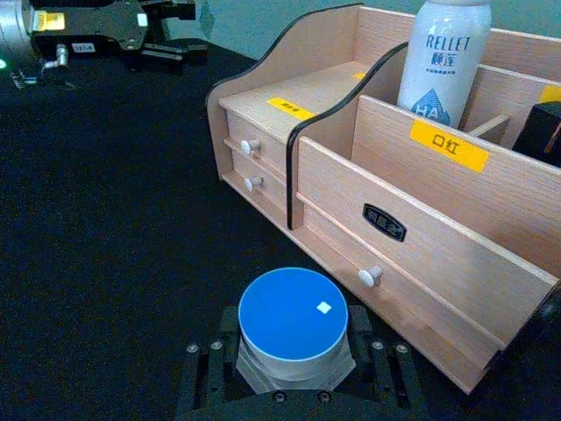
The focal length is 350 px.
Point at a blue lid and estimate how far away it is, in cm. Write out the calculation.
Position in the image: (291, 320)
Edge pixels: (238, 314), (347, 314)
Size in pixels = 347 - 238 = 109 px
Physical size: about 4.7 cm
Distance = focal length * physical size / size in pixels = 350 * 4.7 / 109 = 15.1 cm
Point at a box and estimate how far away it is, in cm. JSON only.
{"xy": [456, 253], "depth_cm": 16.6}
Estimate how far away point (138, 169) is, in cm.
37.3
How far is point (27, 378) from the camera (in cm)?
20.3
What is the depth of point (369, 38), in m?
0.352
